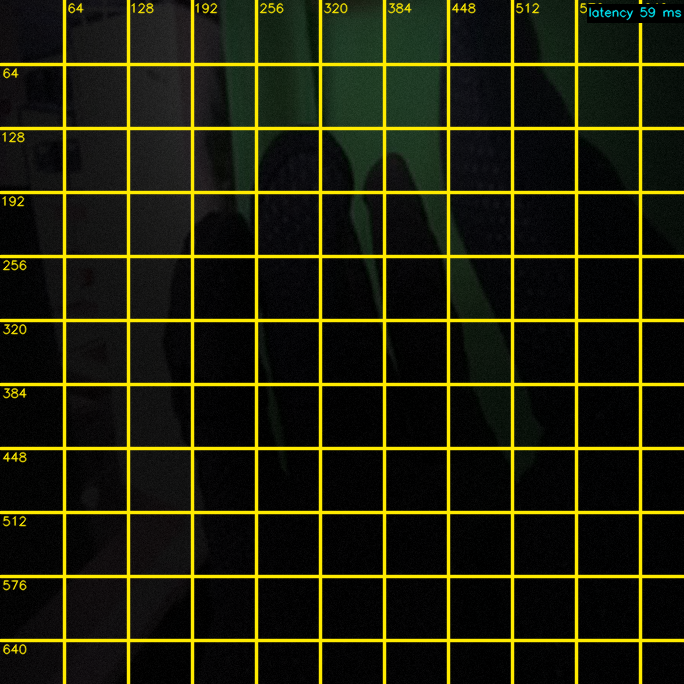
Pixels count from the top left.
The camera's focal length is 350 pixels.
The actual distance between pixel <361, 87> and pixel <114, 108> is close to 283.3 centimeters.
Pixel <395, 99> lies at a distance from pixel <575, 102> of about 35.0 centimeters.
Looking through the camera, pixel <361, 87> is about 79.7 centimeters away.
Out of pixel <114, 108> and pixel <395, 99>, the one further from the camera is pixel <114, 108>.
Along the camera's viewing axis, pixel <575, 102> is 62.0 centimeters out.
